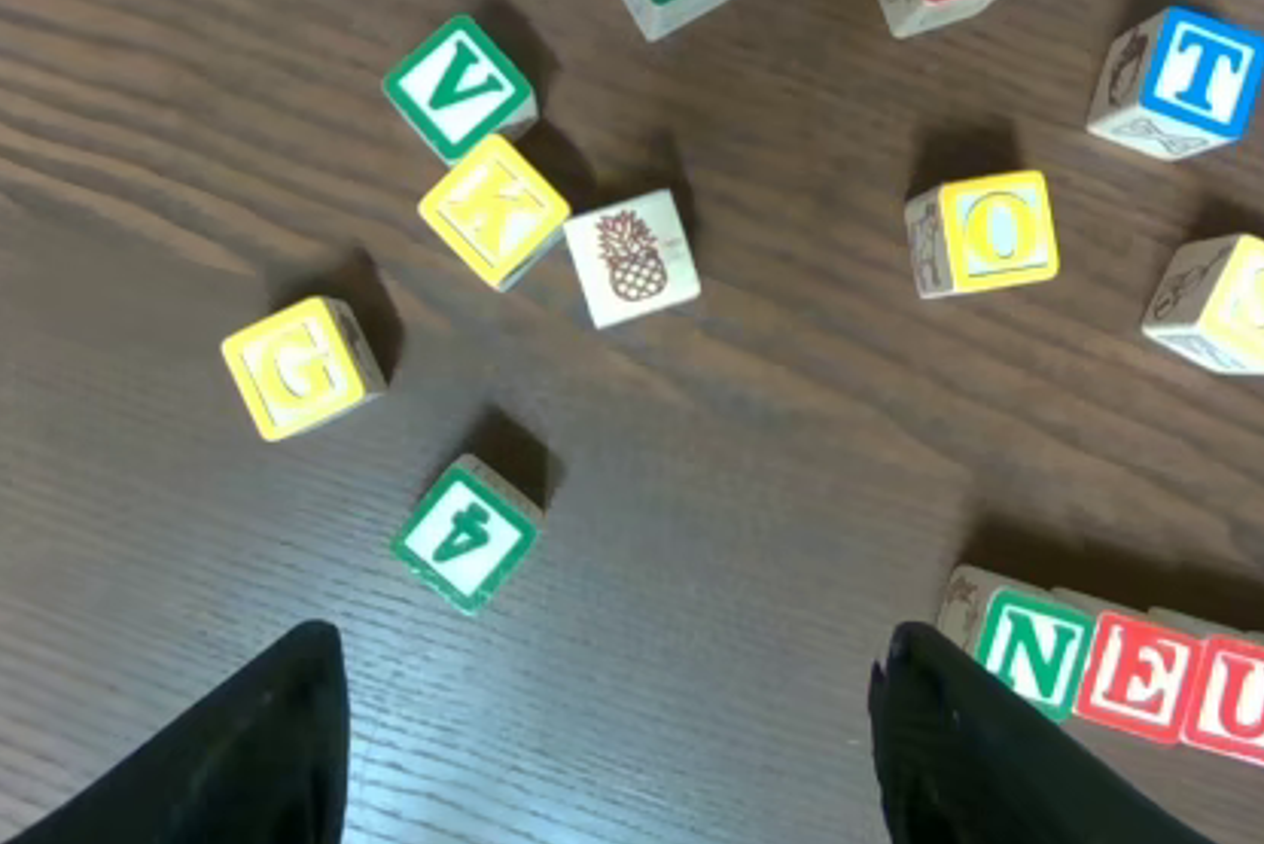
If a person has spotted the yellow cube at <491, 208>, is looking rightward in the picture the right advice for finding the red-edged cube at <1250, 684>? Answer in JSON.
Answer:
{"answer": "yes"}
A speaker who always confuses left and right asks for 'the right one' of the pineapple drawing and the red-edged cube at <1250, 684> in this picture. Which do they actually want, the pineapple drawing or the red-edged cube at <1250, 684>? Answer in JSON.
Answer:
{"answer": "the pineapple drawing"}
